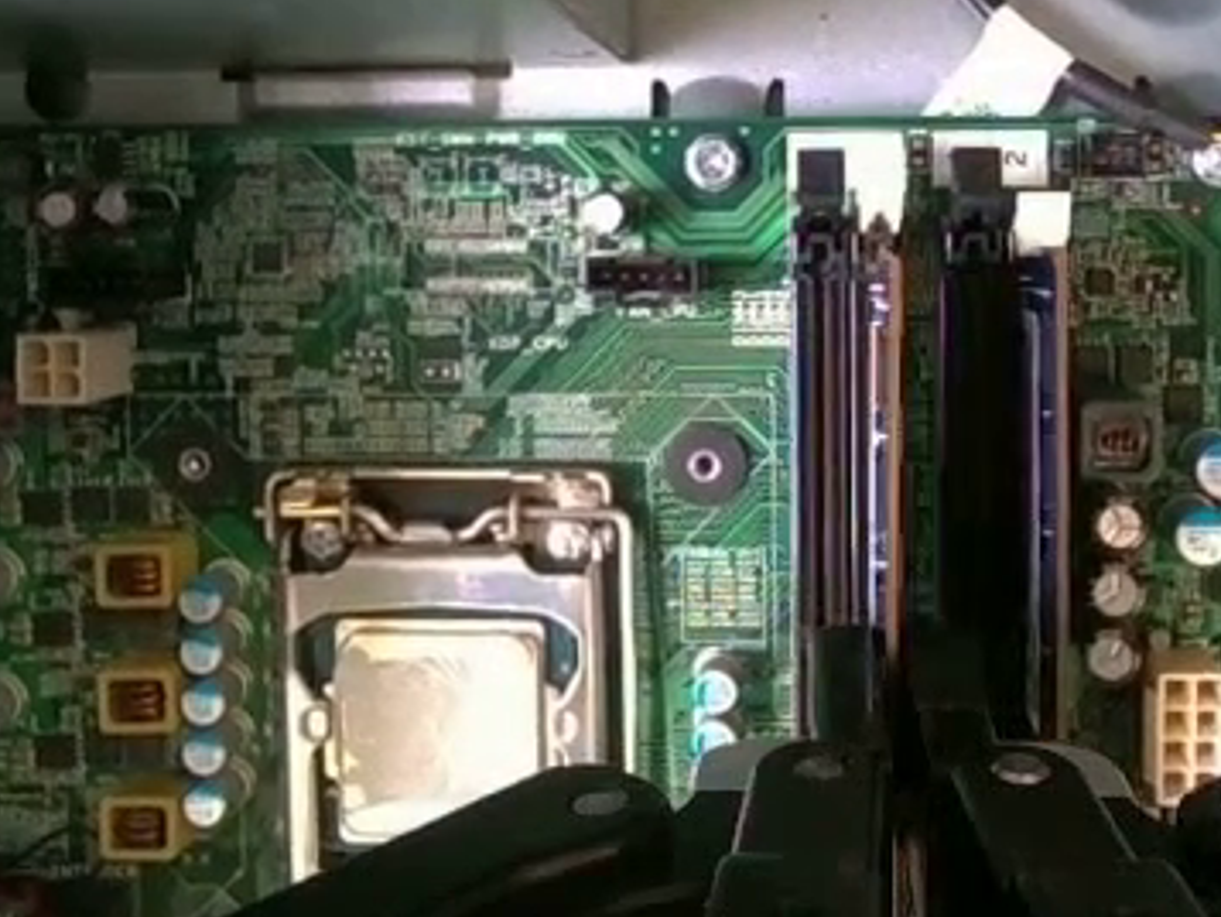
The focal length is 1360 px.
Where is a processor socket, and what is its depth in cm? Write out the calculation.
Pixel: (453, 597)
Endpoints: (288, 676), (629, 654)
Apparent size = sqrt((629 - 288)**2 + (676 - 654)**2) = 342 px
Actual size ~ 4.9 cm
Distance = focal length * actual size / apparent size = 1360 * 4.9 / 342 = 19.5 cm
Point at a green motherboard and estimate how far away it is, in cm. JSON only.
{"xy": [141, 470], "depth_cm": 19.7}
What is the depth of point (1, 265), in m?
0.197
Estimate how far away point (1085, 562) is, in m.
0.184
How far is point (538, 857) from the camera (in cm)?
9.4
